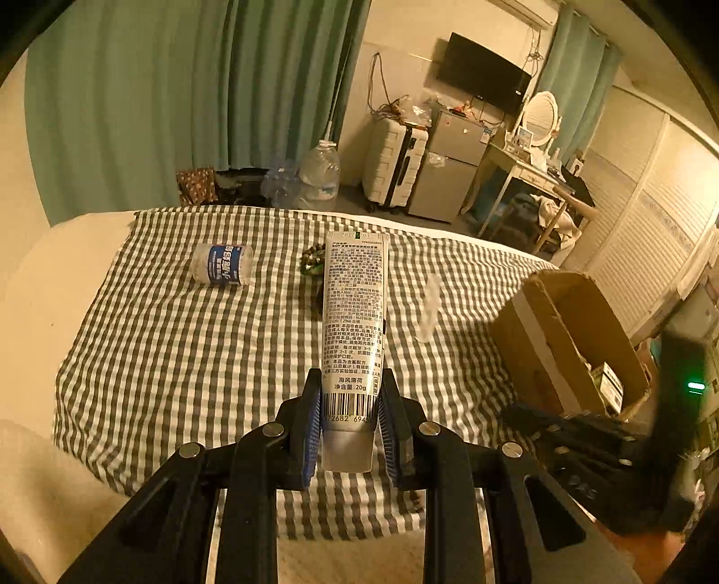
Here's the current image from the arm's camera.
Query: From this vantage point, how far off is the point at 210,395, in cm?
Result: 29.6 cm.
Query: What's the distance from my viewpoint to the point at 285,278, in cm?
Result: 42.9 cm.
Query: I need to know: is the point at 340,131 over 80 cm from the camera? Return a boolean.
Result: True
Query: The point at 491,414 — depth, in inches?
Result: 13.5 in.
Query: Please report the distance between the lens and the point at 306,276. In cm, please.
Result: 43.9 cm.
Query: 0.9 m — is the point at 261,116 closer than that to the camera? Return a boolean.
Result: False
